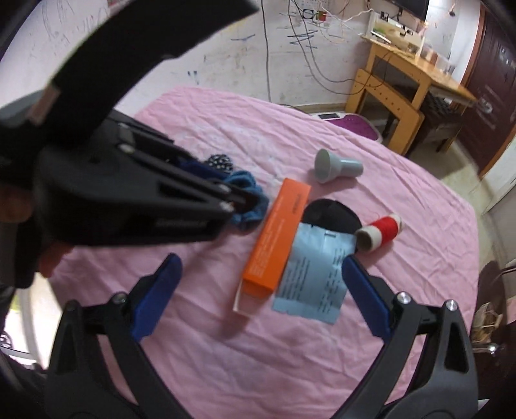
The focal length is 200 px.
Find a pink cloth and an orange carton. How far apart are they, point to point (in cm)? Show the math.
Pink cloth: pixel (228, 365), depth: about 10.7 cm
Orange carton: pixel (262, 274), depth: about 12.4 cm
Gap across the image: about 7.6 cm
Depth gap = 12.4 - 10.7 = 1.7 cm
Straight-line distance = sqrt(gap across the image^2 + depth gap^2) = sqrt(7.6^2 + 1.7^2) = 7.8 cm
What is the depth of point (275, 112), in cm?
25.0
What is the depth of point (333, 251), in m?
0.14
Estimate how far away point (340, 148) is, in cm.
21.6
